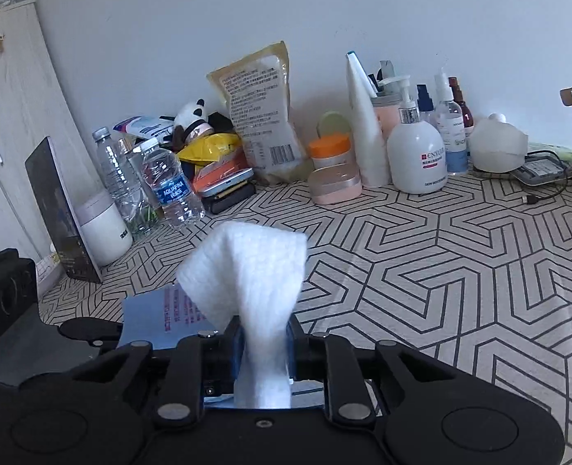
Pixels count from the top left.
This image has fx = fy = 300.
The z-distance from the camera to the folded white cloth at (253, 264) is 0.121 meters.
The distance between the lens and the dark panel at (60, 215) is 0.395 meters.
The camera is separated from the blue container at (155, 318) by 0.178 meters.
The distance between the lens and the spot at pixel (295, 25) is 0.462 meters.
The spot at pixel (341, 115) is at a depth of 0.493 meters.
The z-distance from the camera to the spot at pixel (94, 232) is 0.436 meters.
